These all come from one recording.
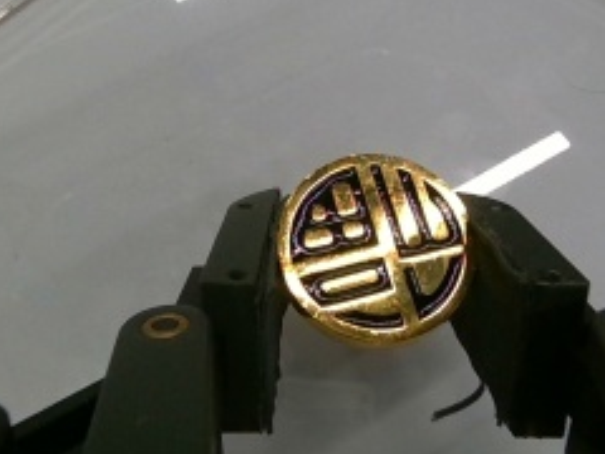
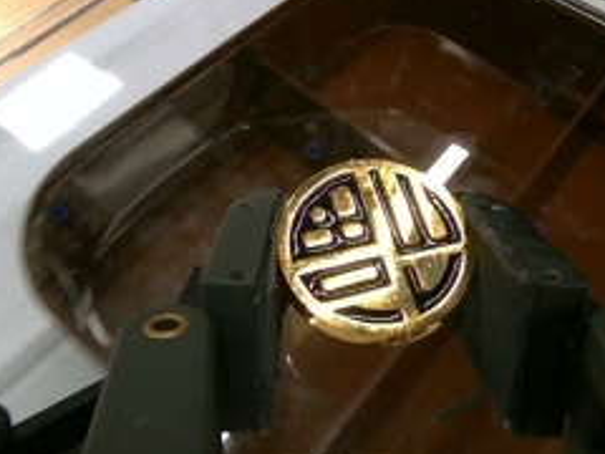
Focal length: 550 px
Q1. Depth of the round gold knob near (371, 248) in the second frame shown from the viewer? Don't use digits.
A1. Nine centimetres.

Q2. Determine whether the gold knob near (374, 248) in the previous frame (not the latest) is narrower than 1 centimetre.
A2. No.

